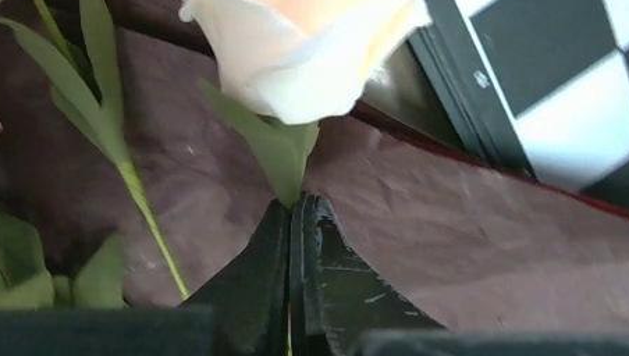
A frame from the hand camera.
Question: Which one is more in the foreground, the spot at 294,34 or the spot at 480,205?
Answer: The spot at 294,34 is in front.

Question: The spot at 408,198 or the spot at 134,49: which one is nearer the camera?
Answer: That would be the spot at 134,49.

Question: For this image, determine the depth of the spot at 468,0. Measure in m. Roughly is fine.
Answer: I'd say 0.14 m.

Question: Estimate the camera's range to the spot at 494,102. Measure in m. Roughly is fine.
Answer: Its depth is about 0.16 m.

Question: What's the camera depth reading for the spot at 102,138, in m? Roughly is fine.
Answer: Looks like 0.14 m.

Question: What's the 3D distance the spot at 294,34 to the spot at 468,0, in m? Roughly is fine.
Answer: About 0.06 m apart.

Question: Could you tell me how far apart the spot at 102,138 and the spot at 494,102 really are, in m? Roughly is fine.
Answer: I'd say 0.10 m.

